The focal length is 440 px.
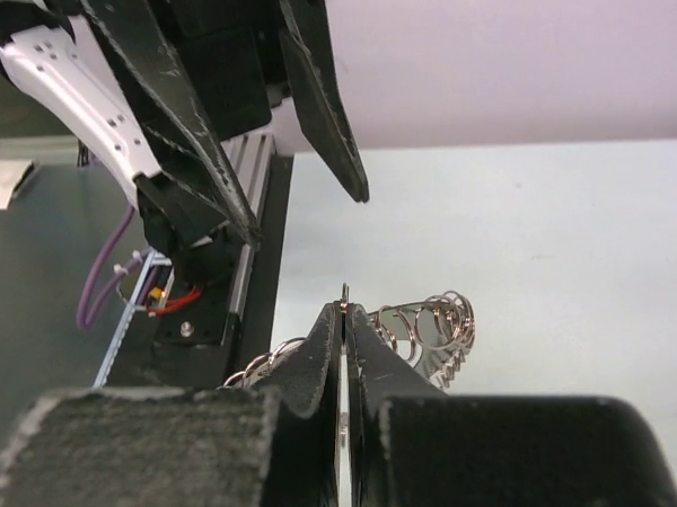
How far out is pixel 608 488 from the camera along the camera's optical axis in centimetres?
2.9

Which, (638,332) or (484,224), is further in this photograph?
(484,224)

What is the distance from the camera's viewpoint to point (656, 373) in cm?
40.5

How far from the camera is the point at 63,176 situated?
0.697 meters

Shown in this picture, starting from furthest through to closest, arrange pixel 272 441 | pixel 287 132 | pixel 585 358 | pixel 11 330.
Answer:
pixel 287 132
pixel 11 330
pixel 585 358
pixel 272 441

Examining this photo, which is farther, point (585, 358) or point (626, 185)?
point (626, 185)

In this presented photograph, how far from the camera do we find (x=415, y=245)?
0.542 m

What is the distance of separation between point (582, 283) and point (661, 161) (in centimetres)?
29.7

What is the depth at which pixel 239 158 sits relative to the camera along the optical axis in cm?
69.2

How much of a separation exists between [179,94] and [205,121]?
13 mm

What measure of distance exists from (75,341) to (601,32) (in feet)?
2.540

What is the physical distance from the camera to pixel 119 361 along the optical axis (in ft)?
1.474

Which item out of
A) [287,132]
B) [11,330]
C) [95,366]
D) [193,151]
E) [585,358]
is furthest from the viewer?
[287,132]

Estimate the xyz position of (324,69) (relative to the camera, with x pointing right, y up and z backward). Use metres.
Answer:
(-0.006, 0.073, -0.177)

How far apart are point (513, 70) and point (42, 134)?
2.659 feet

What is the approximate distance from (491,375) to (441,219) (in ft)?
0.741

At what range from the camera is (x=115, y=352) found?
46.1cm

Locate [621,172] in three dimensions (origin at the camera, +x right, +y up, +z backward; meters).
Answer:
(0.404, 0.115, -0.618)

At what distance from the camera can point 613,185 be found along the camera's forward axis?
1.966 feet

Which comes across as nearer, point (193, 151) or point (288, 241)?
point (193, 151)

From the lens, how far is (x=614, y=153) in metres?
0.649

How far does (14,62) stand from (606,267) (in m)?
0.647

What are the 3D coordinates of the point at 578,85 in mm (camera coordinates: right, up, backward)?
(362, 254, -656)
